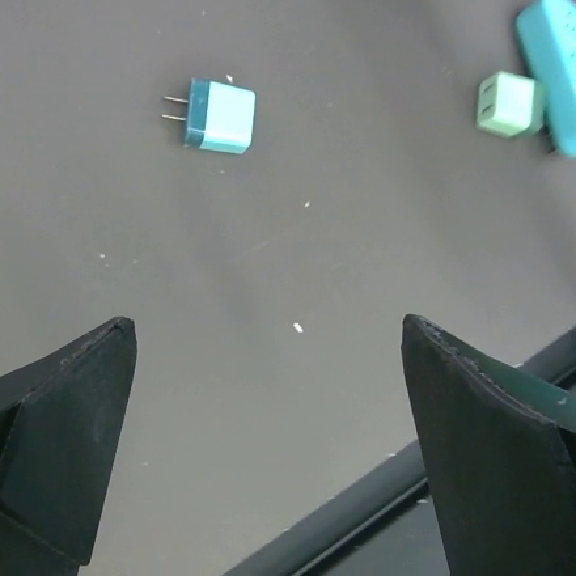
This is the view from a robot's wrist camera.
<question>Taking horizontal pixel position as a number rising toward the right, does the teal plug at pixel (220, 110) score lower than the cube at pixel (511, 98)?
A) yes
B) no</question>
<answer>A</answer>
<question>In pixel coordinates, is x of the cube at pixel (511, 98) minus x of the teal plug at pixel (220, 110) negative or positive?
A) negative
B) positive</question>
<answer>B</answer>
